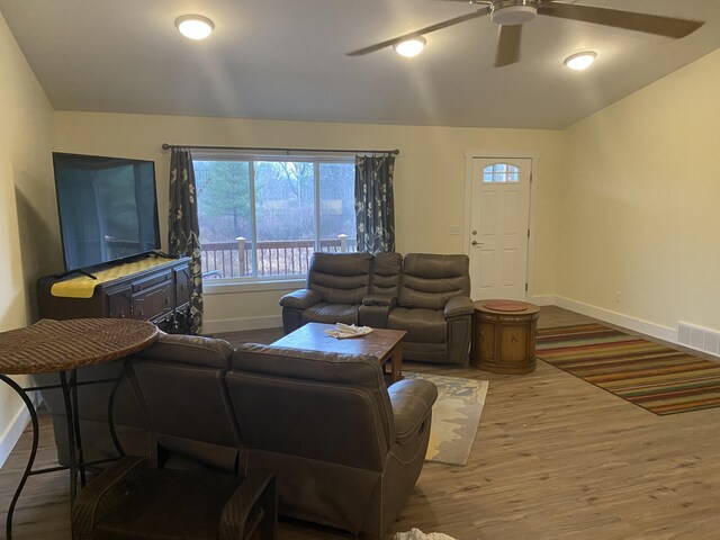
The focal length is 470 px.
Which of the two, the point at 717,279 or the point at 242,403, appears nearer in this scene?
the point at 242,403

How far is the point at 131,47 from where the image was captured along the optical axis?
3.78 meters

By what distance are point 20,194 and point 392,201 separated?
3.73m

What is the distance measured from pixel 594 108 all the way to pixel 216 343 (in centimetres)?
566

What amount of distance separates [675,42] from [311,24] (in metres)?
3.29

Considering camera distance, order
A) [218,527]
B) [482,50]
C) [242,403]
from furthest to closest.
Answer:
1. [482,50]
2. [242,403]
3. [218,527]

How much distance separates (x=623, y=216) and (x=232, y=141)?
4.64 metres

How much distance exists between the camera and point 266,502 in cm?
188

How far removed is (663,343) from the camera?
16.3 feet

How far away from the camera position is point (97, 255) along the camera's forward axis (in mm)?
3662

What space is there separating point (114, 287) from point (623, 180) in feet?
18.0

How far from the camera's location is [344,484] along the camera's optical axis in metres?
1.98

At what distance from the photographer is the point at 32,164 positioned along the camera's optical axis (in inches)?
145

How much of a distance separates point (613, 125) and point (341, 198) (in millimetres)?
3387

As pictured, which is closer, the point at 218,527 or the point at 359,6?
the point at 218,527

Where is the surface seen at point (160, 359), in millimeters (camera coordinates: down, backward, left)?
(388, -2055, 865)

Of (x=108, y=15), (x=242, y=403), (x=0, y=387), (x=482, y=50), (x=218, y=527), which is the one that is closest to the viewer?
(x=218, y=527)

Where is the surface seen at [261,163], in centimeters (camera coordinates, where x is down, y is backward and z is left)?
(-125, -556, 115)

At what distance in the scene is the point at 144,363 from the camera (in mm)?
2064

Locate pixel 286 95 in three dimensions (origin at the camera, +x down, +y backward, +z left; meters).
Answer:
(-1.79, -4.84, 0.75)

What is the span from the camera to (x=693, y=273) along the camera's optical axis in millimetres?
4770

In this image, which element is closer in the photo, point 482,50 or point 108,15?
point 108,15

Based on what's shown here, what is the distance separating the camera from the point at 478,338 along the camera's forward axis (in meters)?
4.27
